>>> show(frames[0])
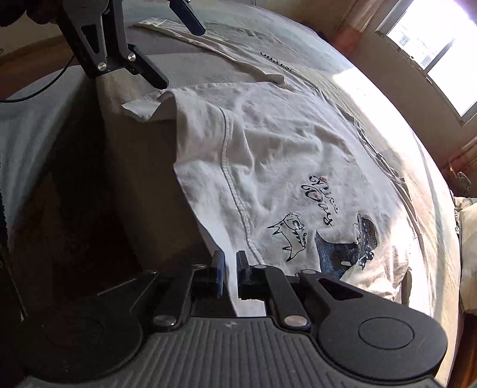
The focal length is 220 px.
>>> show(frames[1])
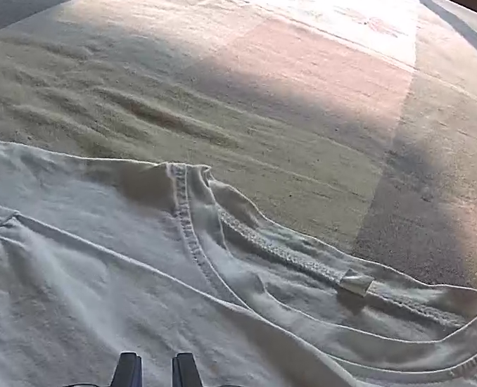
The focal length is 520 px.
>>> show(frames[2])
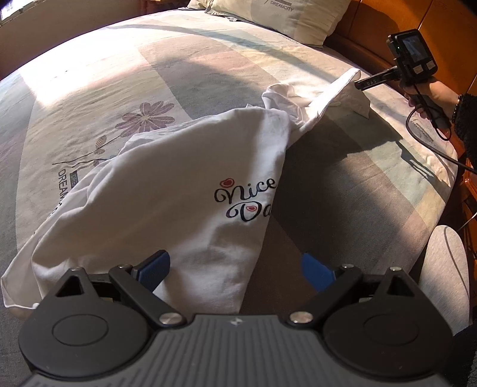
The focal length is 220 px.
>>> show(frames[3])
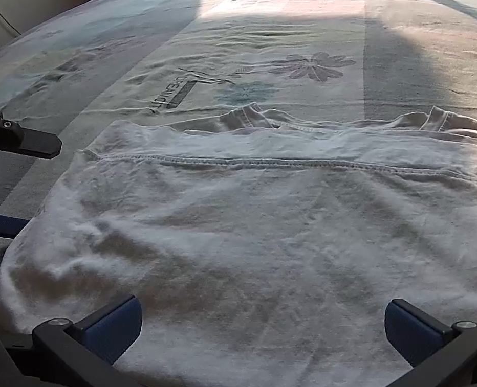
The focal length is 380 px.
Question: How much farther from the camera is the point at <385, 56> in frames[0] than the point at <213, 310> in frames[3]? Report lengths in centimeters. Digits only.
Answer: 137.4

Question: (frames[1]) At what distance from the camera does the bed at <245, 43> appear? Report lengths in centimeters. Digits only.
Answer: 50.1

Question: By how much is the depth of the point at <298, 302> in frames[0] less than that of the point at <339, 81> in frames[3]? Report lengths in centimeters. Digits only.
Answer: 36.7

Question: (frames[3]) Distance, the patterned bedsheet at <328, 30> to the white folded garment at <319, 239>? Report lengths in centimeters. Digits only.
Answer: 47.8

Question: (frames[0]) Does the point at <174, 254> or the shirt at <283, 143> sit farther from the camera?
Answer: shirt at <283, 143>

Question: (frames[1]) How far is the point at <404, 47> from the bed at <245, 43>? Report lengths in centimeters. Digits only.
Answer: 25.3

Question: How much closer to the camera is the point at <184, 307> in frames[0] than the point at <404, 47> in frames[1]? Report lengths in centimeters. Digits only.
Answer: 57.5

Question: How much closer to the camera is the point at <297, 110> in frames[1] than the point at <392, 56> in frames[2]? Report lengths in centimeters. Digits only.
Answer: 13.4

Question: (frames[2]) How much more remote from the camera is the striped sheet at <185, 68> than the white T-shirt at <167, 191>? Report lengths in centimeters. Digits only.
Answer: 27.5

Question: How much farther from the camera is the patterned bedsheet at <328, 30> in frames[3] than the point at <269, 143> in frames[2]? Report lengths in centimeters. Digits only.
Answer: 34.5

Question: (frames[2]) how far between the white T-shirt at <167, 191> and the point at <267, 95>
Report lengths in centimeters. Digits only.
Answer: 26.8

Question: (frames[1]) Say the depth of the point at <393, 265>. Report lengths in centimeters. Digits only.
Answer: 27.7

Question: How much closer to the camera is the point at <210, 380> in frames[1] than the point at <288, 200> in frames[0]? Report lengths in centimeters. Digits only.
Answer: 6.9

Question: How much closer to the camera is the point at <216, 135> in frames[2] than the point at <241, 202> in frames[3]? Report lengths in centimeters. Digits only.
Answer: 4.8

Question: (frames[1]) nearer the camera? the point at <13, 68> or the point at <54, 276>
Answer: point at <54, 276>

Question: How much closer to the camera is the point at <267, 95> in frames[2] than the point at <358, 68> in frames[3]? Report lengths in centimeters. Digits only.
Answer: 10.6

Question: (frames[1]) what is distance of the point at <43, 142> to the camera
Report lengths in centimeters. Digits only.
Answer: 30.8

